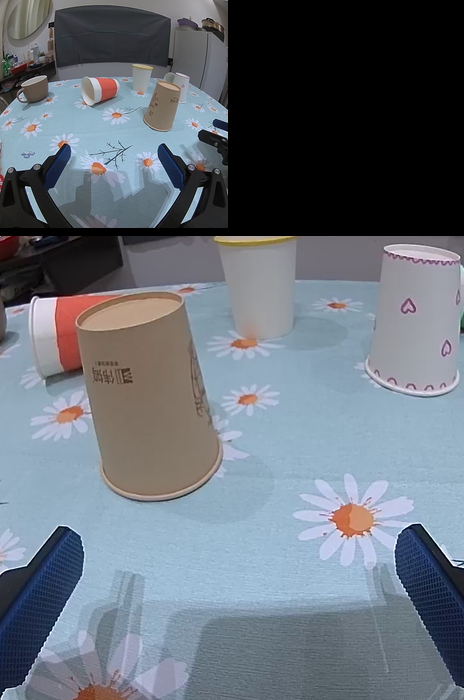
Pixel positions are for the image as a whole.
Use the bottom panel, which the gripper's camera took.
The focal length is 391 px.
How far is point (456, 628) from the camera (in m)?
0.07
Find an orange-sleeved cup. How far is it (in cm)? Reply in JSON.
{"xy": [58, 335], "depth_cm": 28.7}
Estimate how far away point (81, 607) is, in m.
0.14
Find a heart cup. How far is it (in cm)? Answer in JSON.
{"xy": [419, 320], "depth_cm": 21.9}
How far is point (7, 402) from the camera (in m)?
0.30
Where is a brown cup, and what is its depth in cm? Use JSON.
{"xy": [153, 396], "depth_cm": 16.6}
